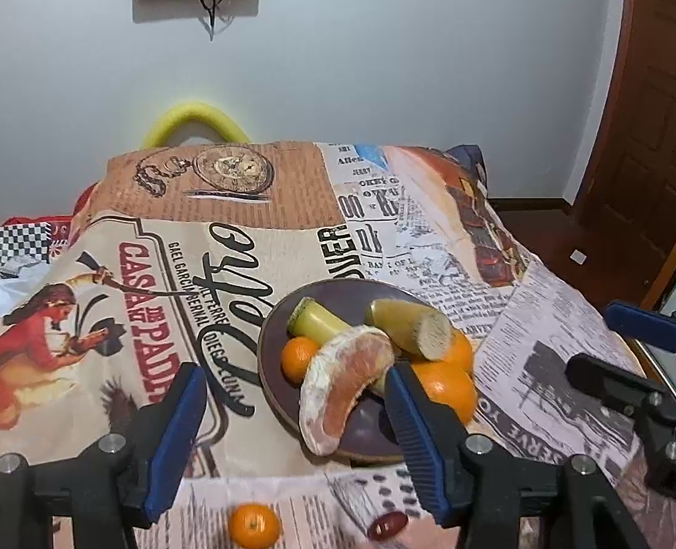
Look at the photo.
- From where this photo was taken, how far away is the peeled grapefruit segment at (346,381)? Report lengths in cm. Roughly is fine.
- 27 cm
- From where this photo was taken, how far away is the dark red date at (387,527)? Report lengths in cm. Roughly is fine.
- 21 cm
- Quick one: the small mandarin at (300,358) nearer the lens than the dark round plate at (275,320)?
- yep
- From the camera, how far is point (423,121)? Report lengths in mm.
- 1455 mm
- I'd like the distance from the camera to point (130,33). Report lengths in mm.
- 891 mm
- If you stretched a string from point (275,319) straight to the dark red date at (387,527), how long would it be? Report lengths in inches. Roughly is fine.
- 8 in
